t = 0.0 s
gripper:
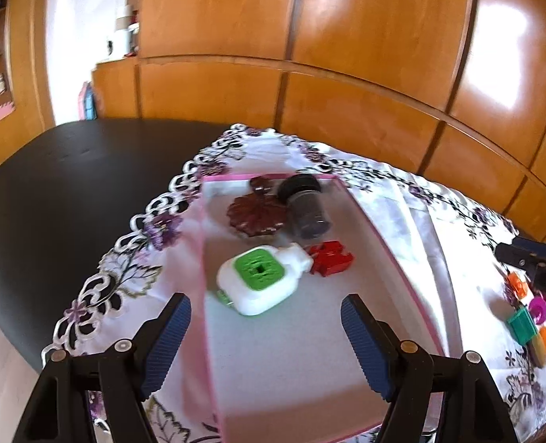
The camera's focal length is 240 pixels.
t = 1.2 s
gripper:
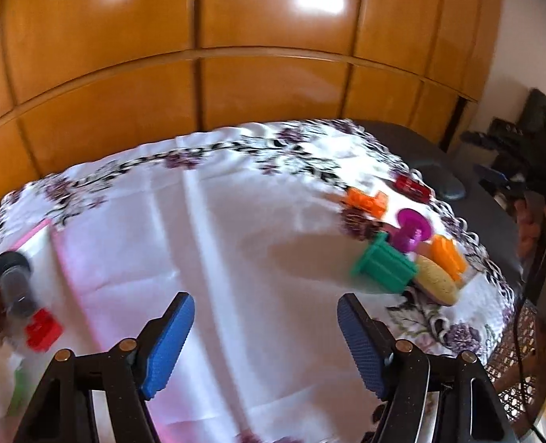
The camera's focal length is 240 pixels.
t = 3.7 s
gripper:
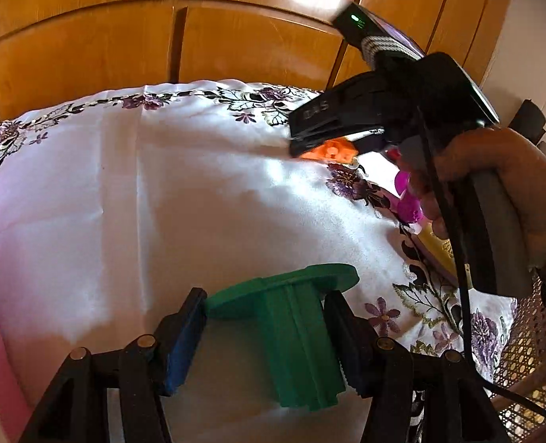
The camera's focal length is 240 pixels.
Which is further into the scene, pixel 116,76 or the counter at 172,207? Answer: Pixel 116,76 is more distant.
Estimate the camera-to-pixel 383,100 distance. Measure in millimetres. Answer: I'd estimate 112 millimeters.
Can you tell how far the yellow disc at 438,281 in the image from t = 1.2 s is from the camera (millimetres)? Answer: It's roughly 211 millimeters from the lens.
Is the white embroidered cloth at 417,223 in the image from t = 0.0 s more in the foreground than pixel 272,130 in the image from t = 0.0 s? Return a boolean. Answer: true
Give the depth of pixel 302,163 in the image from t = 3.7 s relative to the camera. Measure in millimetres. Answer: Estimated at 238 millimeters.
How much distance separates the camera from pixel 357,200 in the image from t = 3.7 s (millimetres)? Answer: Close to 216 millimeters.
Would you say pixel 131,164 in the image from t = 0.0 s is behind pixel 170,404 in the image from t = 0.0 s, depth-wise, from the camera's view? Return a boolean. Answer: true
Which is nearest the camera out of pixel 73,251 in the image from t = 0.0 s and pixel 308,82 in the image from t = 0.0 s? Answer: Pixel 73,251 in the image from t = 0.0 s, it seems.
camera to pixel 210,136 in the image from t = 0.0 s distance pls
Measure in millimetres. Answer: Around 456 millimeters.
